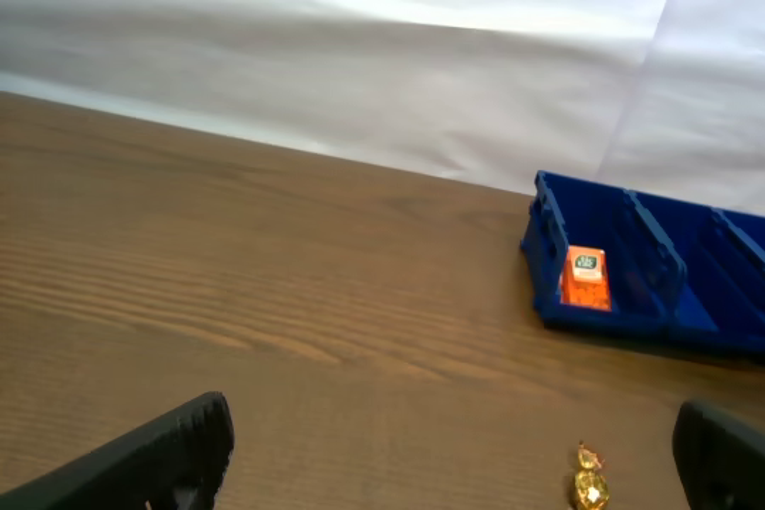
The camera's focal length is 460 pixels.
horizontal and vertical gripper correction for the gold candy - 7.7 cm right, 15.9 cm down
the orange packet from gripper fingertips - 31.2 cm
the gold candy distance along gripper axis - 10.9 cm
